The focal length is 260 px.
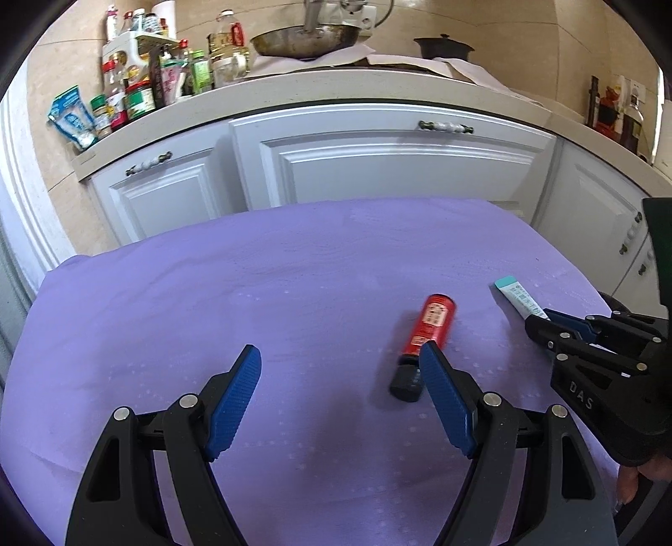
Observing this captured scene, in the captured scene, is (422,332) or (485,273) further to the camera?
(485,273)

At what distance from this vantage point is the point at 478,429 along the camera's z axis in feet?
0.202

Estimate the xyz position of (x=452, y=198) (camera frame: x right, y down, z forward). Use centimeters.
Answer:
(14.9, -10.9, 30.3)

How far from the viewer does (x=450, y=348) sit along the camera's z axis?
156 mm

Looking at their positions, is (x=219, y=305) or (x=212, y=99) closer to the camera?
(x=219, y=305)

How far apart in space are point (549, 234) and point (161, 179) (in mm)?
1019

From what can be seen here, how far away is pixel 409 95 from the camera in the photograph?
38.2cm

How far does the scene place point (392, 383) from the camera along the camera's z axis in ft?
0.433

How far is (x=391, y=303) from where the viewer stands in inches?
7.40

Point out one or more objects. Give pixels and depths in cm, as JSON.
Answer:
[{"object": "red bottle", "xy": [429, 332], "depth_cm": 14.5}]

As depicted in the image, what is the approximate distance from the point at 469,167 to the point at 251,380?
57.2cm

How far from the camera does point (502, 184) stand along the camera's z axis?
512 millimetres

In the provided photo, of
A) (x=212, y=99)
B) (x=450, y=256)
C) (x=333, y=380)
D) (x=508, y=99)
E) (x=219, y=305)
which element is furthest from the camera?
(x=508, y=99)

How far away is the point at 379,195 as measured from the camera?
1.612 ft

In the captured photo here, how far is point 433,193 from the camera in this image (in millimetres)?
508

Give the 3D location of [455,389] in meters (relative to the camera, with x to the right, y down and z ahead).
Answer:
(0.040, 0.037, 0.077)

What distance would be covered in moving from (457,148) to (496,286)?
391mm

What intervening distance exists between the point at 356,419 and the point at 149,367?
0.154m
